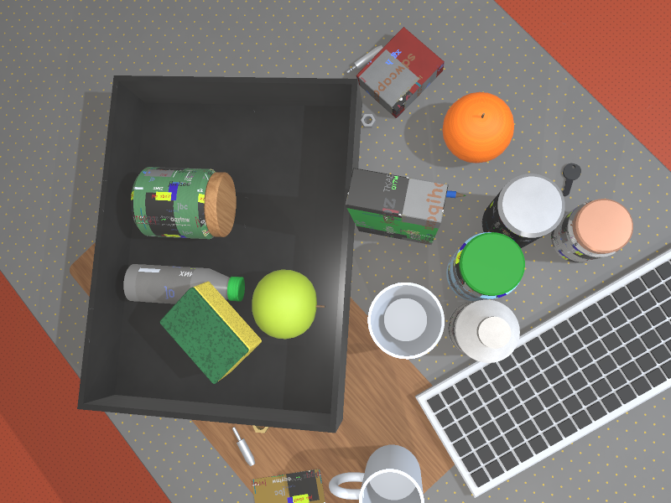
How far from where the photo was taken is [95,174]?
2.474 feet

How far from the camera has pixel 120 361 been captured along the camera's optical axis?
0.718 metres

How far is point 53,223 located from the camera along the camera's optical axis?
75.3 cm

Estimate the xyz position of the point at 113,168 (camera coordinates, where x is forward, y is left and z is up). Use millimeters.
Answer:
(682, 271, 102)

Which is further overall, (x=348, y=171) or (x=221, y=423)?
(x=221, y=423)

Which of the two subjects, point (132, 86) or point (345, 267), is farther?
point (132, 86)

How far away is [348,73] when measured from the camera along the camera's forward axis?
2.388ft

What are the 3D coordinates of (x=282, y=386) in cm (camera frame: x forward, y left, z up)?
(69.0, 6.6, -16.7)

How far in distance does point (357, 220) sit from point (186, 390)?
12.19 inches

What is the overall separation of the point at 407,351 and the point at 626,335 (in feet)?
0.825

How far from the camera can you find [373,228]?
650 millimetres

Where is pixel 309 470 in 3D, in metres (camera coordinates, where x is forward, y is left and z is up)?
(0.677, 0.032, -0.266)

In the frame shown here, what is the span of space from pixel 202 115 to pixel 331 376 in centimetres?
38.0

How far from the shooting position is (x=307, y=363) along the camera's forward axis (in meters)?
0.689

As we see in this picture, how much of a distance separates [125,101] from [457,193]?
43.0 centimetres

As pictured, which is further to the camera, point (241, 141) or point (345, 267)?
point (241, 141)

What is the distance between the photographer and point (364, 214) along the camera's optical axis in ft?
1.846

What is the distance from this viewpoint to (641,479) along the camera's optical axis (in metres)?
0.634

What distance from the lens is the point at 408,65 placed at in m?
0.690

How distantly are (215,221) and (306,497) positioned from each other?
34.8cm

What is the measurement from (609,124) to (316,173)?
1.194 feet
